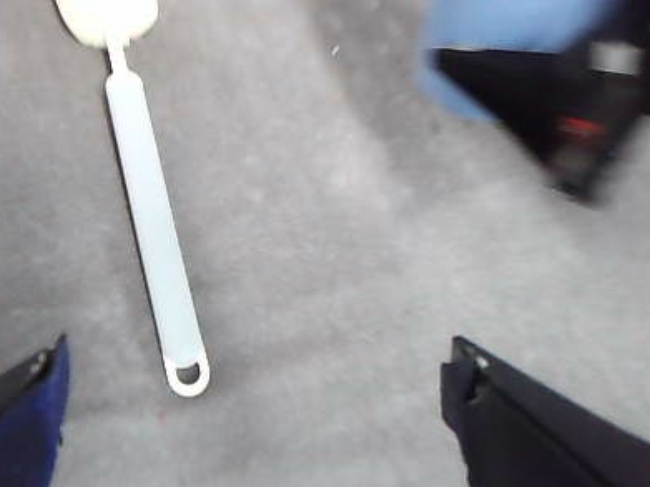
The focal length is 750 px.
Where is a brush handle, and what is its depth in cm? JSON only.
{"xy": [137, 148], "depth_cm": 37.2}
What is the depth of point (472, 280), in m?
0.414
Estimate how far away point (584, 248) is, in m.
0.445
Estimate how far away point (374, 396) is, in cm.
36.5
